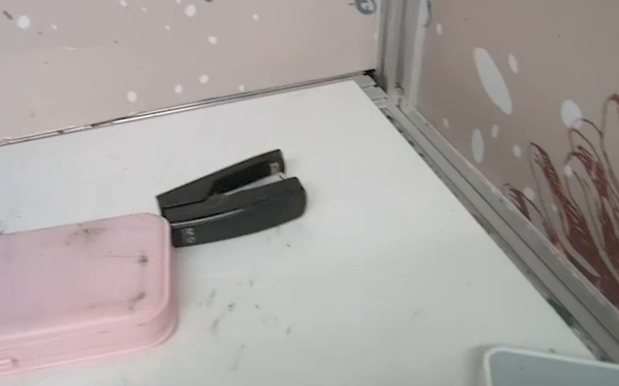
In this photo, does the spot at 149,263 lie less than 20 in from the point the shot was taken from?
yes

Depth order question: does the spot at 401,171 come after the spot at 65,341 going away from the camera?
yes

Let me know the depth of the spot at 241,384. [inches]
10.4 in

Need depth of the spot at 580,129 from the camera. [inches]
14.2 in

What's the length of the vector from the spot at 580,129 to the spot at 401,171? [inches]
4.9 in

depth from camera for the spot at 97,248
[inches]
11.8 in

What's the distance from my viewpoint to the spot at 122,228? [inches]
12.3 in

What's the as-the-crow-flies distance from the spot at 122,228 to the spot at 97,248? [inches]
0.8 in

